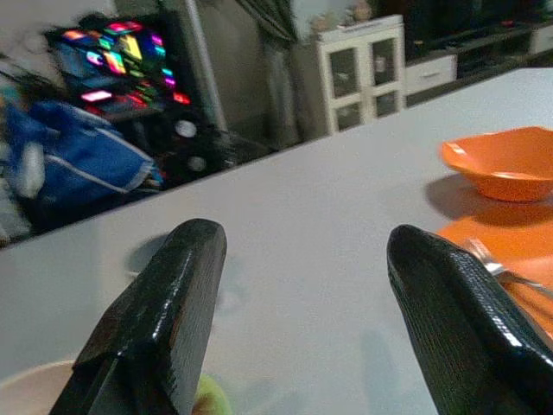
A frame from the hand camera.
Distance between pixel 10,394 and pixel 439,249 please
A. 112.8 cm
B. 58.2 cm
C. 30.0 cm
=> C.
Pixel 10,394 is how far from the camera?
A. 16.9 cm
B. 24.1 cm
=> B.
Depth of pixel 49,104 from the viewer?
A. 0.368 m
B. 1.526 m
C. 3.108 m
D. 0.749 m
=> D.
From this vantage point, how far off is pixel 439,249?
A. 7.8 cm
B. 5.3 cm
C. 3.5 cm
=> A.
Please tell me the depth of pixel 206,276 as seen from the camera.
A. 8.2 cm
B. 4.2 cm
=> A.
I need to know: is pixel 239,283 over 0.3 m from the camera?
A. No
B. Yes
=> B.
